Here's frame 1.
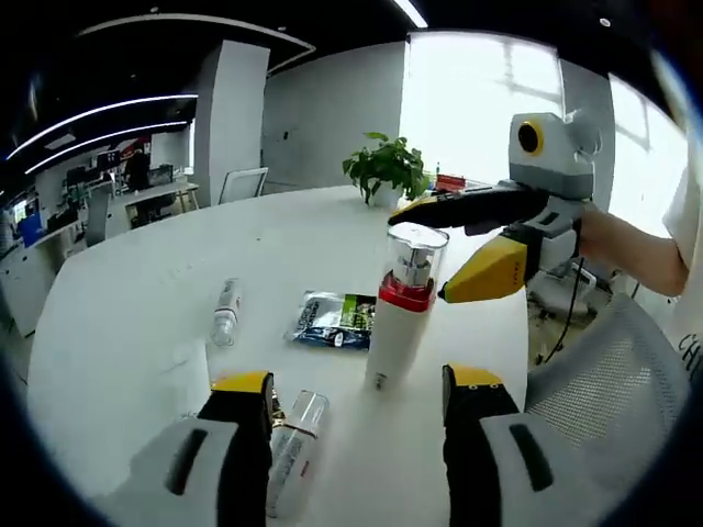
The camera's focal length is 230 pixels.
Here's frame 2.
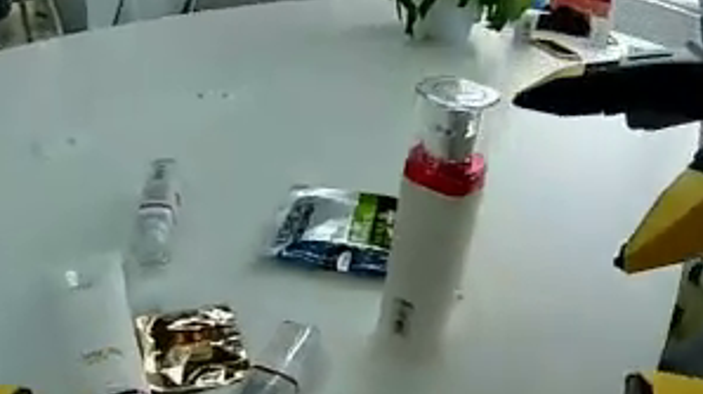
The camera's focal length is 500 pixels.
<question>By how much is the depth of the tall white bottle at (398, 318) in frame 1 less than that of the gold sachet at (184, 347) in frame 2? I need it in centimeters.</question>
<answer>12.6</answer>
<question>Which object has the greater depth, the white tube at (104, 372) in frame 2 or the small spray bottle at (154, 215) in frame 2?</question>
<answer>small spray bottle</answer>
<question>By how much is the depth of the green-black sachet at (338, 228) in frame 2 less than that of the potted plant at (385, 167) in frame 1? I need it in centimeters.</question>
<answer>47.4</answer>
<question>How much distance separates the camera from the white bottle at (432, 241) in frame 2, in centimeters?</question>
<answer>25.4</answer>
